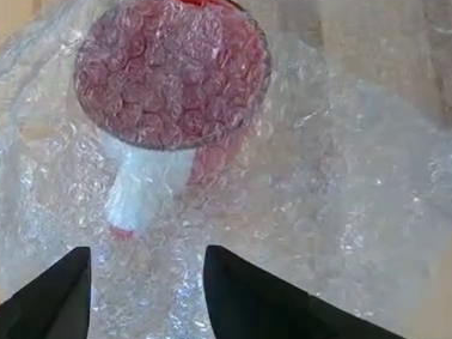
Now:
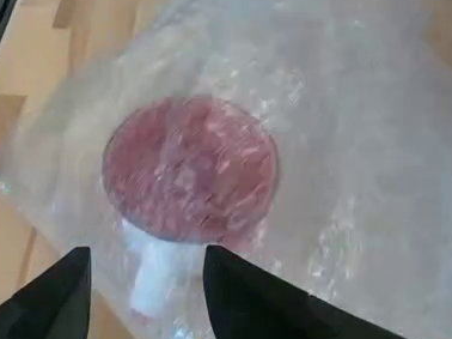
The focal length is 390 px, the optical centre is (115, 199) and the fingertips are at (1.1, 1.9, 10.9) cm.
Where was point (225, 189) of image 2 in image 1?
[211, 78]
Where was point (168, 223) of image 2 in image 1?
[147, 128]
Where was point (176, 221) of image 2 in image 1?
[156, 124]
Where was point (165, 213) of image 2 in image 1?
[145, 117]
